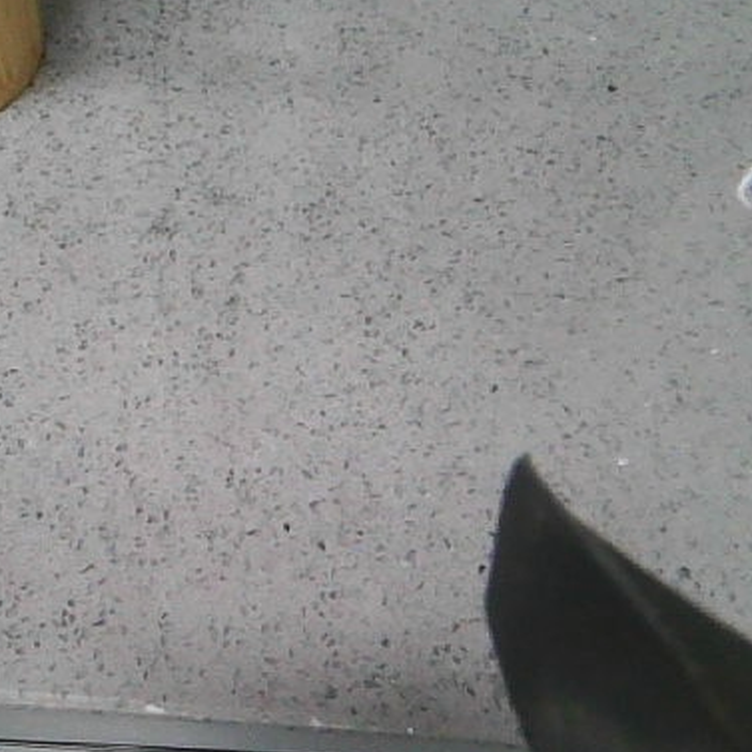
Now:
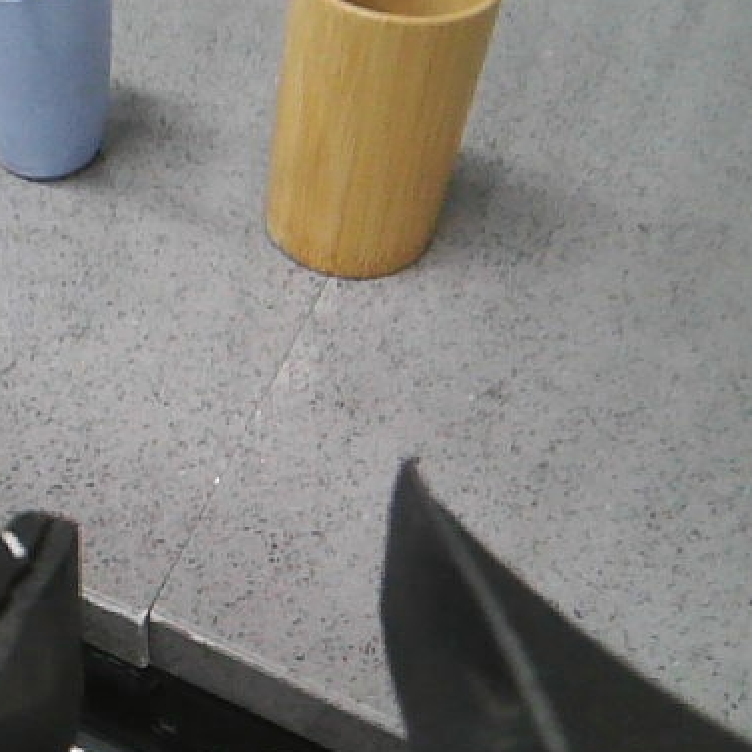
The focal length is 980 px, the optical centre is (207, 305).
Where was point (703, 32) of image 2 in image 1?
out of view
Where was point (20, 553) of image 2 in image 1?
on the gripper
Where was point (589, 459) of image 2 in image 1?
[284, 275]
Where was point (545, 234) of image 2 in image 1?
[181, 2]
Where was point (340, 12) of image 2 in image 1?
out of view
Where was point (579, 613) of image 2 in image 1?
[311, 474]
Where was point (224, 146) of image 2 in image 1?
out of view
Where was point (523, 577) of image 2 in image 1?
[236, 452]
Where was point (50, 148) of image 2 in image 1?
out of view
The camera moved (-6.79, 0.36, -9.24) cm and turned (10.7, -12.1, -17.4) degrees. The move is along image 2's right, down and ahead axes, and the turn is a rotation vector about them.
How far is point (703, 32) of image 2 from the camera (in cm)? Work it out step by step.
Match in image 1: out of view, so can't triangulate
Depth: about 58.8 cm
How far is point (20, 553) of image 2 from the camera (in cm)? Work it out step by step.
Match in image 1: it moves with the camera, so can't triangulate
Depth: about 9.9 cm
